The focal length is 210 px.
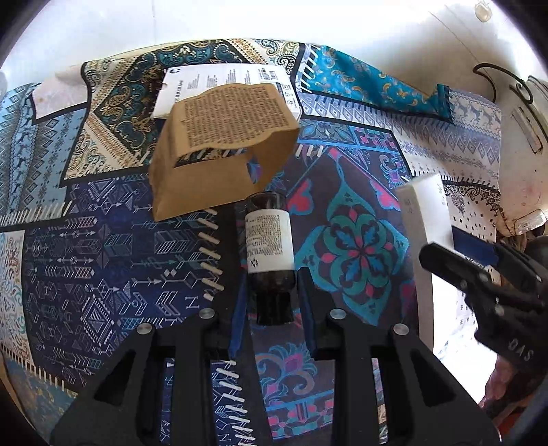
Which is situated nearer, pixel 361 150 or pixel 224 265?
pixel 224 265

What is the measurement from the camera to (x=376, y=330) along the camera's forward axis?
67mm

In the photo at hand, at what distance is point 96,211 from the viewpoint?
10.3cm

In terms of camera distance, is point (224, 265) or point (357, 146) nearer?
point (224, 265)

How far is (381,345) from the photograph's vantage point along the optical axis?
6.1 centimetres

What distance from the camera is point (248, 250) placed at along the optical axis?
11.1cm

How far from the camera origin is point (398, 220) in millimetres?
151

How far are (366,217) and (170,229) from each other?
131 millimetres

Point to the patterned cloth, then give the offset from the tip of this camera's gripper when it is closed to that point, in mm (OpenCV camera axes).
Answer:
[103,261], offset (-104, -11, -35)

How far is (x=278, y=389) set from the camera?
0.311 ft

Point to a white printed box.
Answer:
[226,79]

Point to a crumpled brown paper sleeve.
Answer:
(219,148)

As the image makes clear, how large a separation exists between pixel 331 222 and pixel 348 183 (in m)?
0.04

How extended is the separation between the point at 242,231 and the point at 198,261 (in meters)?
0.03

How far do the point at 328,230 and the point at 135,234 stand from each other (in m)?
0.12

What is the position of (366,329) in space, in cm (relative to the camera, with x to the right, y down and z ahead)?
(3.4, 4.0, 6.7)

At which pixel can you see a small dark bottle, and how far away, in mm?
(271, 247), 106 mm

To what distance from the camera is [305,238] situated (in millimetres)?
128

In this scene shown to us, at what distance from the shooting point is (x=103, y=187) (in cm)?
10.8

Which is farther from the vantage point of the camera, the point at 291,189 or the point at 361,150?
the point at 361,150

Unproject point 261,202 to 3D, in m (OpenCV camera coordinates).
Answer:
(-0.007, -0.010, 0.112)
